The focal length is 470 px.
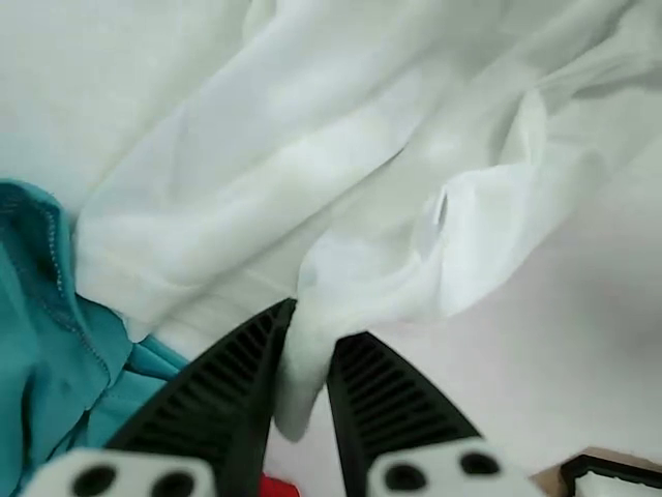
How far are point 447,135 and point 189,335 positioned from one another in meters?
0.141

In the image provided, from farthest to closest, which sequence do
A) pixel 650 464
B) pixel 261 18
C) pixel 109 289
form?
pixel 650 464, pixel 109 289, pixel 261 18

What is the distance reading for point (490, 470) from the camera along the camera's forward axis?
7.7 cm

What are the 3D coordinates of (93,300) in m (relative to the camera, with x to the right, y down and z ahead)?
(-0.102, 0.023, 0.200)

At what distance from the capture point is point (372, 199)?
0.564 feet

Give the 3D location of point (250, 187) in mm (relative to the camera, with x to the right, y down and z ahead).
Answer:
(-32, -23, 183)

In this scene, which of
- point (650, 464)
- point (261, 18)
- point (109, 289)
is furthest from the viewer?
point (650, 464)

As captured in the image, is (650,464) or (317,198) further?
(650,464)

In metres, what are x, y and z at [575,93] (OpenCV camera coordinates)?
(0.083, -0.053, 0.161)

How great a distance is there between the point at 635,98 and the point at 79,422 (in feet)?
0.841

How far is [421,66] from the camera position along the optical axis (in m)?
0.157

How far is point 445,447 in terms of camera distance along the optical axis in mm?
79

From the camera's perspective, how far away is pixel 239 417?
8.9 centimetres

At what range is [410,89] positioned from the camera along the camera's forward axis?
6.30 inches

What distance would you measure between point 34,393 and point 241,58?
152 mm

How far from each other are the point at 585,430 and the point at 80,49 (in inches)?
11.06

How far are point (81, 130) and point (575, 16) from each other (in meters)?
0.175

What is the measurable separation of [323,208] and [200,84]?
6.4 centimetres

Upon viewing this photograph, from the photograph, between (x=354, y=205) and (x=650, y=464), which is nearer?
(x=354, y=205)

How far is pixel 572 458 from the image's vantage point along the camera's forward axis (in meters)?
0.247

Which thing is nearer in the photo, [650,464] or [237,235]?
[237,235]

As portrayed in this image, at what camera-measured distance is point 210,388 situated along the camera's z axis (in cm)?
9.6

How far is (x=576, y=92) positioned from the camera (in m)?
0.160
